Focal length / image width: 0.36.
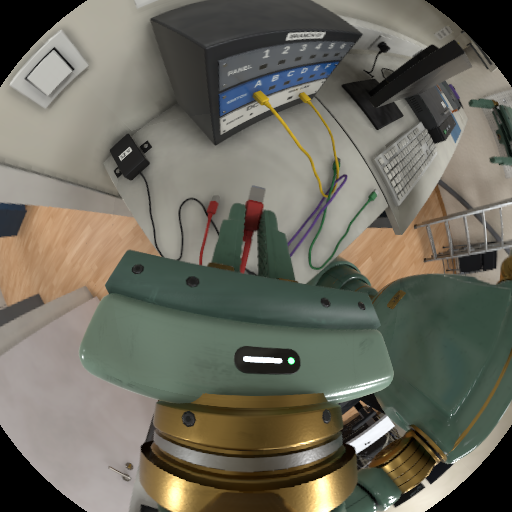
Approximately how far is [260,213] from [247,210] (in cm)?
1.1

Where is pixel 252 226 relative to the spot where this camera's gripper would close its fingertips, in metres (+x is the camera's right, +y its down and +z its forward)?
(0.001, 0.009, -0.006)

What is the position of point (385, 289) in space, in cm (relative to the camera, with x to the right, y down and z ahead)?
(35.2, 9.1, 41.2)

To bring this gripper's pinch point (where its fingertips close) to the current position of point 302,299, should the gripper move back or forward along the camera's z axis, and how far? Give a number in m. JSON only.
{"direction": "back", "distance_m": 0.083}

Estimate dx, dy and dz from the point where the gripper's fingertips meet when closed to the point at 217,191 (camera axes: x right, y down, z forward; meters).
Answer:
(-0.069, -0.090, 0.179)

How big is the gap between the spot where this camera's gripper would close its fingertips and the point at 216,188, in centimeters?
21.4

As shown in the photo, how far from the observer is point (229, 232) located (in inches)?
4.20

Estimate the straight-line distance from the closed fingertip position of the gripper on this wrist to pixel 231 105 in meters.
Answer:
0.199

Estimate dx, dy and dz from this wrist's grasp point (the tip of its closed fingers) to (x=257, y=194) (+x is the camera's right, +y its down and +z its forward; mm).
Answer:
(5, -18, -6)

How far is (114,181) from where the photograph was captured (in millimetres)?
289

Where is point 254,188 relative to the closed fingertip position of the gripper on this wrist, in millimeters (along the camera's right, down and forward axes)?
(2, -23, -7)

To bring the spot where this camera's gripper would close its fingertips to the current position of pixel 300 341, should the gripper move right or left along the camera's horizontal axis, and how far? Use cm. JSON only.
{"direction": "right", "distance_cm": 1.7}

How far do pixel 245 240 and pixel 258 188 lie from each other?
4.4cm

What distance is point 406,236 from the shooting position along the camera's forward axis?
56.61 inches

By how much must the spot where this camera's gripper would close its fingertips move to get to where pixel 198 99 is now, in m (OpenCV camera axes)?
(-0.081, -0.197, 0.043)

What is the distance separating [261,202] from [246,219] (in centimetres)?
1.9

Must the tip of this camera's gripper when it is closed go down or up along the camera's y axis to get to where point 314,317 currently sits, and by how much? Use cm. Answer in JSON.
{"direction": "down", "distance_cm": 5.4}

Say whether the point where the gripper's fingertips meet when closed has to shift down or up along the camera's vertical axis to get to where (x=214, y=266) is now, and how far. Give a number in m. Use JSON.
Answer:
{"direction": "down", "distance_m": 0.036}

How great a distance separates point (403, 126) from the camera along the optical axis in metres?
0.375

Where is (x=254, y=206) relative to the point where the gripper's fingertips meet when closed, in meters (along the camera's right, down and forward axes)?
(0.002, -0.007, -0.007)
